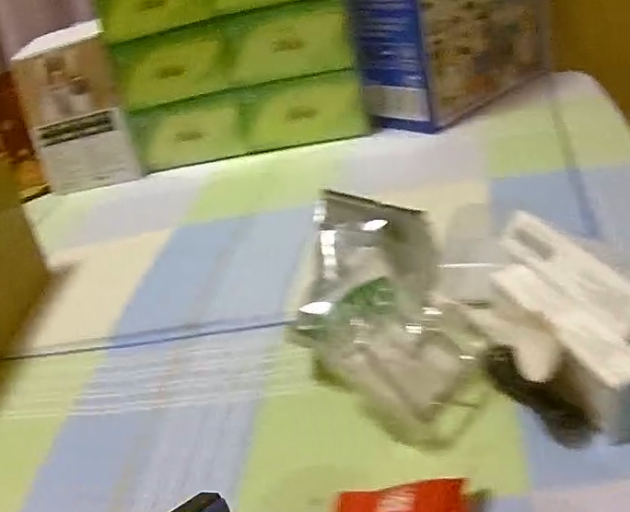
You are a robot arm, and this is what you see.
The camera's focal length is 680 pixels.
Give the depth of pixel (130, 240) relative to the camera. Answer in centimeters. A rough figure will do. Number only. 64
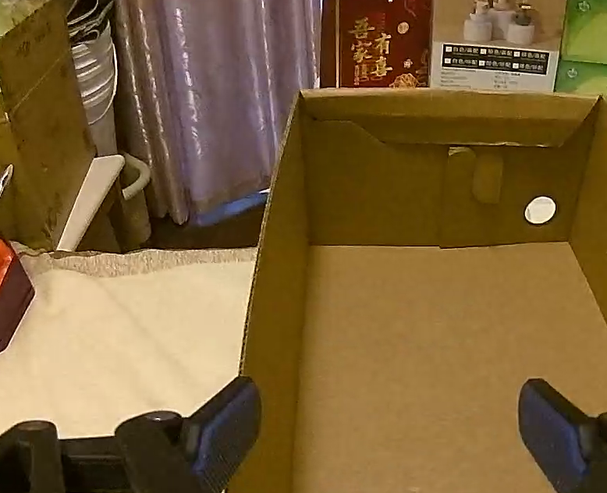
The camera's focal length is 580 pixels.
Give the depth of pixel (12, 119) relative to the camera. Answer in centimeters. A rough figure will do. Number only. 86
